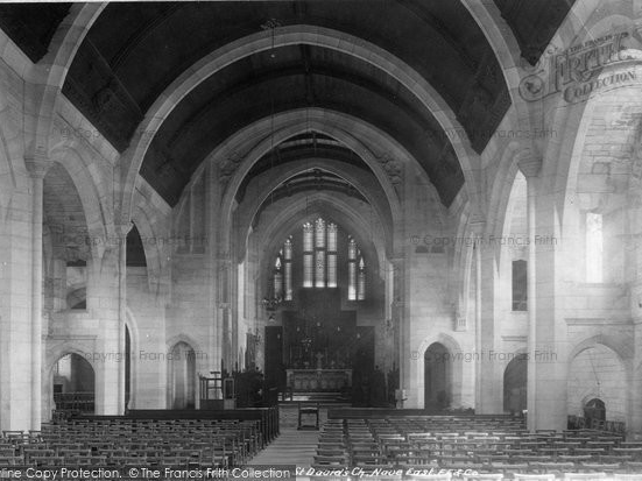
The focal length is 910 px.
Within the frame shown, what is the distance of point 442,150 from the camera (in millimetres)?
35711

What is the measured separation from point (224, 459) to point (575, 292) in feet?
33.1

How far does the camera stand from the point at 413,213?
40.5 metres

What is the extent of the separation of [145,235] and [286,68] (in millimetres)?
8832

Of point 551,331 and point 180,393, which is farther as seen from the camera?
point 180,393

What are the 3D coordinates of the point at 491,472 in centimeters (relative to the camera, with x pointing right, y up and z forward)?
(224, -306, 1193)

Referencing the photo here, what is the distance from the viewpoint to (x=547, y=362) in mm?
20926

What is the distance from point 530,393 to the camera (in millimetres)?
21288

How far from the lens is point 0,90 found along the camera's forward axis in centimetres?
1978

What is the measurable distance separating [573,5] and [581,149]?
3.42 meters

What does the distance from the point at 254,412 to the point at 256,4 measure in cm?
1323

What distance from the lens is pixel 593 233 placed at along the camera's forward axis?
2352 cm

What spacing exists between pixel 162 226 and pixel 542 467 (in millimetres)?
28399

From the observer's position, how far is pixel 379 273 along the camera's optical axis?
2355 inches

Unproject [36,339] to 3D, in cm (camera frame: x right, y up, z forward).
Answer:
(-661, -230, 2115)

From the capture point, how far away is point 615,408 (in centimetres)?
2624

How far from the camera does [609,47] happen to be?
1769 centimetres

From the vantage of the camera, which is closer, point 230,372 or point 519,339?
point 519,339

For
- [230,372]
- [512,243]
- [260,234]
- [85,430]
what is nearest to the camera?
[85,430]

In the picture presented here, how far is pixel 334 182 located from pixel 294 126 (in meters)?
15.0

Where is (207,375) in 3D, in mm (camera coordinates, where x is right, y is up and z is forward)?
(-4908, -5871, 39417)

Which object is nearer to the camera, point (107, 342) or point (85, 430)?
point (85, 430)

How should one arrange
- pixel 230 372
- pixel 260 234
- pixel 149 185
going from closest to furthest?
pixel 149 185 < pixel 230 372 < pixel 260 234
